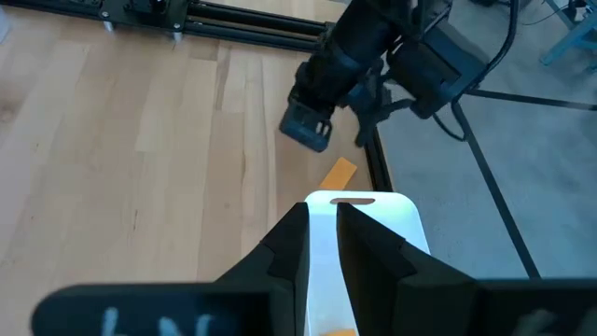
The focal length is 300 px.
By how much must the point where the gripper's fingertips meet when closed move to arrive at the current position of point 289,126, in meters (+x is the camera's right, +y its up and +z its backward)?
(-0.020, 0.062, -0.212)

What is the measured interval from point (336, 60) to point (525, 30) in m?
3.552

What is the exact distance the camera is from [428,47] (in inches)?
10.61

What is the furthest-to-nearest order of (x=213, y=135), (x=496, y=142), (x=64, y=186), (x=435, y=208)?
1. (x=496, y=142)
2. (x=435, y=208)
3. (x=213, y=135)
4. (x=64, y=186)

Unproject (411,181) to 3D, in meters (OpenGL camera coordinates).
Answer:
(0.592, -0.072, -1.572)

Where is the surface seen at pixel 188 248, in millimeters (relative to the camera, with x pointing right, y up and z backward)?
(-128, -95, -354)

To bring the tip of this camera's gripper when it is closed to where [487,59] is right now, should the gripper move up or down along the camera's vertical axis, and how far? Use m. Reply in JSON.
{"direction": "up", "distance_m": 0.114}

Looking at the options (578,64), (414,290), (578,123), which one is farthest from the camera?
(578,64)

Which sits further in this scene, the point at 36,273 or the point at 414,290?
the point at 36,273

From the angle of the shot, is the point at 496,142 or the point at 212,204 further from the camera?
the point at 496,142

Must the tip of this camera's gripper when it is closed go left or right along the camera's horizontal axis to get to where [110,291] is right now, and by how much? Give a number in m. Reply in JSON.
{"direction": "left", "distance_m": 0.032}

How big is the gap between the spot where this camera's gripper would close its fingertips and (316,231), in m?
0.299

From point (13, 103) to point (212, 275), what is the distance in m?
0.347

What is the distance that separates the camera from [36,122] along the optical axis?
386 millimetres

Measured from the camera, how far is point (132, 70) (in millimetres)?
464

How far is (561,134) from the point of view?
2.115 meters

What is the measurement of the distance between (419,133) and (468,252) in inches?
27.44

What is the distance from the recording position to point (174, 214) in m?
0.370

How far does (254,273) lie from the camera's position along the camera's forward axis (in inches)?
2.38

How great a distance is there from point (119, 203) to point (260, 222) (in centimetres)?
17.0

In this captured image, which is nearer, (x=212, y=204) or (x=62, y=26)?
(x=212, y=204)

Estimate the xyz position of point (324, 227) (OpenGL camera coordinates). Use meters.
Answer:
(0.035, -0.080, -0.405)

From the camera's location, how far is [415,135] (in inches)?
69.03

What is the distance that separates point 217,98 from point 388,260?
1.492 ft

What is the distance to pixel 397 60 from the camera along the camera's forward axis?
28.3cm

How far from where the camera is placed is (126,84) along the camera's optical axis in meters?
0.448

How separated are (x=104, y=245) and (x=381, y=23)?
0.369m
